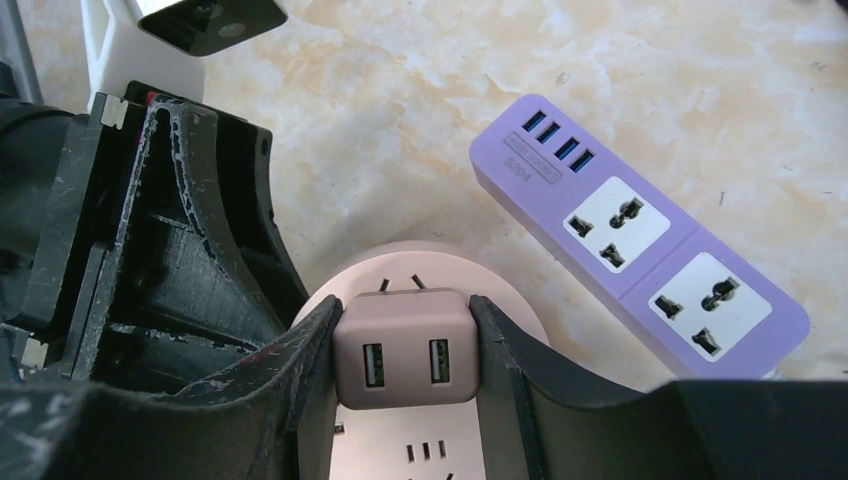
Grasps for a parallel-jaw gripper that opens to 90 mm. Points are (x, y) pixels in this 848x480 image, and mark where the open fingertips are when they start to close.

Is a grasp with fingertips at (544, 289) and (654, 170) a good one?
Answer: Yes

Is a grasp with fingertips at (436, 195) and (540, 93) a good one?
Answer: No

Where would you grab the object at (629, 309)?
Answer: [[555, 287], [663, 189]]

